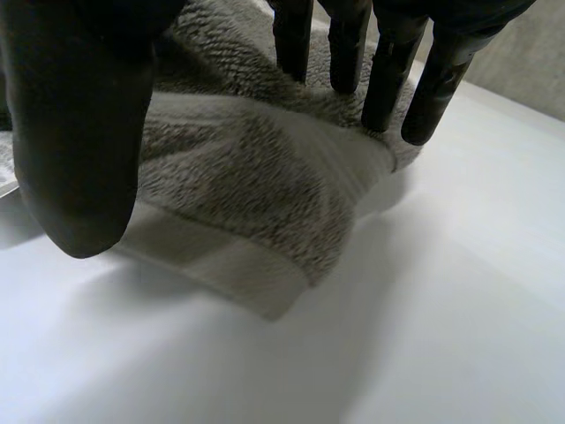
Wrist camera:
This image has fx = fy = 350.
the point at x=550, y=47 range from camera:
54.8 centimeters
proximity winner the point at x=532, y=191 vs the point at x=554, y=90:
the point at x=532, y=191
Euclidean distance the point at x=536, y=40 to the point at x=550, y=47:
2.4 centimeters
how much farther the point at x=516, y=48 is than the point at x=485, y=123:
10.5 centimeters
